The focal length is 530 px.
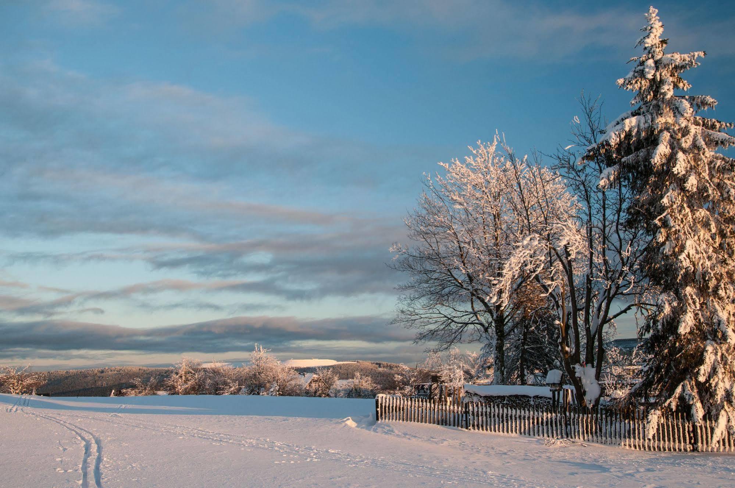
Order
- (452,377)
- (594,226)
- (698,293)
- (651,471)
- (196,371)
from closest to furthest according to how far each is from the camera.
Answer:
(651,471), (698,293), (594,226), (452,377), (196,371)

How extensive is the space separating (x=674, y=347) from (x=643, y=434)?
108 inches

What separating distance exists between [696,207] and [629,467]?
26.5 ft

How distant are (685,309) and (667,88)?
691cm

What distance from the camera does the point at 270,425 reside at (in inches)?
773

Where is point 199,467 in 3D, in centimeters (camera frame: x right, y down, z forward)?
(-365, 486, 1156)

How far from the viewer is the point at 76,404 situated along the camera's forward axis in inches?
1358

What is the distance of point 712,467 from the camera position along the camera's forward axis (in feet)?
42.0

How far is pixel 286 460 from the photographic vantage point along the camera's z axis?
492 inches

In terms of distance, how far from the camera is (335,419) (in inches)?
821

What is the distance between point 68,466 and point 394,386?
63.4 m

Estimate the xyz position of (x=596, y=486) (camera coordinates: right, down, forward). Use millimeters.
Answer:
(4568, 4832, 10602)

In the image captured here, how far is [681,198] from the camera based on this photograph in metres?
15.8

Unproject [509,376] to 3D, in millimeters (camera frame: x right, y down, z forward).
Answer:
(8272, 7695, 30953)

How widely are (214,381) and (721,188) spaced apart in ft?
189

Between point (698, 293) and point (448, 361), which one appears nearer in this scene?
point (698, 293)

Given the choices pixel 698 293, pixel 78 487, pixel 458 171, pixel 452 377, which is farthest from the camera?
pixel 452 377

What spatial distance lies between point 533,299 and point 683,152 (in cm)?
1138

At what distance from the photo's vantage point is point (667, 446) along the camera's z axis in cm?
1527

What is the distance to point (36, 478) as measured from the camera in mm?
10172

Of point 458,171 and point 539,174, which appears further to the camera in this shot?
point 458,171

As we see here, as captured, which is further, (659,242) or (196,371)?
(196,371)

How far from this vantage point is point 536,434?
687 inches
